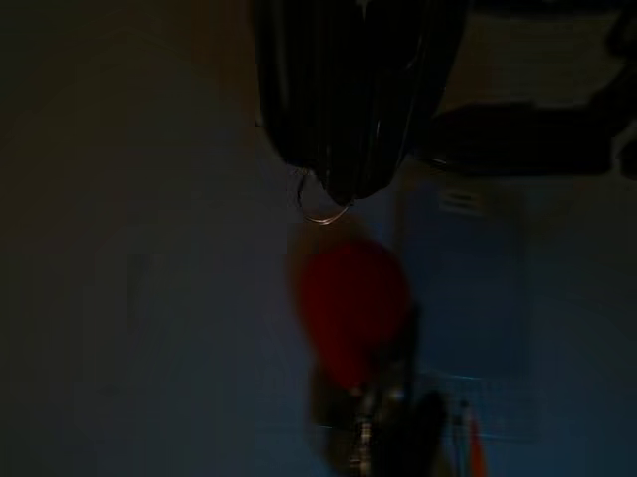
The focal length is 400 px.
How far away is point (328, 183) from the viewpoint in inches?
3.60

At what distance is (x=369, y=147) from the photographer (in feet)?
0.260

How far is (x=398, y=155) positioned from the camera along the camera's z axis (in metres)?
0.082

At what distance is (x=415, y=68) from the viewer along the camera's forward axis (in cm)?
6.4
